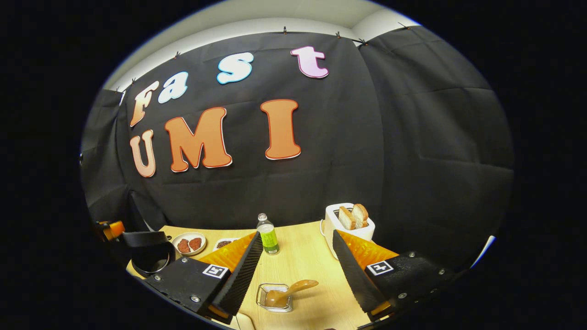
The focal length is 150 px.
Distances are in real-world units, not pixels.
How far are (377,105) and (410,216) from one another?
0.69 metres

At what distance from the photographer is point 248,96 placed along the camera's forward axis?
1.858 ft

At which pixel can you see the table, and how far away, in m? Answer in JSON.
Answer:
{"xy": [302, 256], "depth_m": 0.443}

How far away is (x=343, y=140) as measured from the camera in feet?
2.18

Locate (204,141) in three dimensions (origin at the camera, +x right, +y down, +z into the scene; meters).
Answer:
(-0.413, -0.140, 0.570)

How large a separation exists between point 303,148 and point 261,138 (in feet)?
0.64

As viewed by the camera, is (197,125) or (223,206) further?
(223,206)

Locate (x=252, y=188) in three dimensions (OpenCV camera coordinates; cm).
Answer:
(-19.7, 10.7, 66.3)

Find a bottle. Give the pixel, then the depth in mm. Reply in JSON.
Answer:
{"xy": [268, 234], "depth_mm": 439}

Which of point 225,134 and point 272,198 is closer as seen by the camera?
point 225,134

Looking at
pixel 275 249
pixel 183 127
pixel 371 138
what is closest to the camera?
pixel 275 249

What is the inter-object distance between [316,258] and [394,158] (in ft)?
2.09

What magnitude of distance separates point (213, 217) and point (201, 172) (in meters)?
0.28

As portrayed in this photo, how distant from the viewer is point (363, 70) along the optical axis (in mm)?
597

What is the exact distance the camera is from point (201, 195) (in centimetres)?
62.5

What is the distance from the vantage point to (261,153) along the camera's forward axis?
63.5cm

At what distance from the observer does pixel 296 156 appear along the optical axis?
65.7 centimetres

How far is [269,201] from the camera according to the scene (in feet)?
2.26

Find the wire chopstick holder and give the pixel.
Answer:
(274,298)

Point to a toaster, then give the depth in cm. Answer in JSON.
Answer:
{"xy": [363, 233], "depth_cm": 33.8}

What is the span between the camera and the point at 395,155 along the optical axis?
0.61 metres
